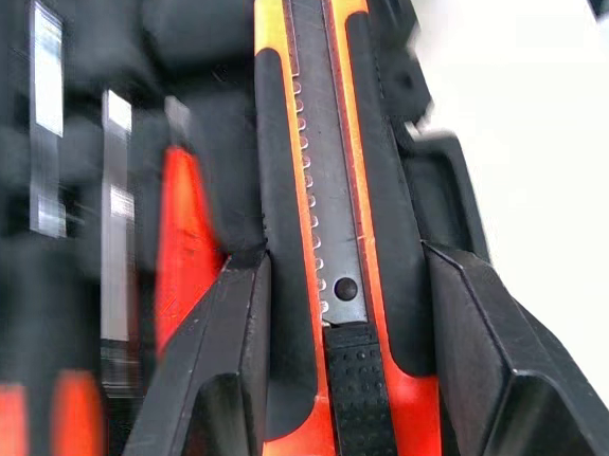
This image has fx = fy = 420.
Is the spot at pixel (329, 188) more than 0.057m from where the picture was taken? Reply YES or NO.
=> YES
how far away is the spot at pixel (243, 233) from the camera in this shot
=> around 11.8cm
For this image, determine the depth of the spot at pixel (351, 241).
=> around 8.9cm
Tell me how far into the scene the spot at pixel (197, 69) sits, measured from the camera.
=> around 14.7cm
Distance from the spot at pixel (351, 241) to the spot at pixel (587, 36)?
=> around 14.5cm
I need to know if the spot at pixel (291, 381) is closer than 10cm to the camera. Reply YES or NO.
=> YES
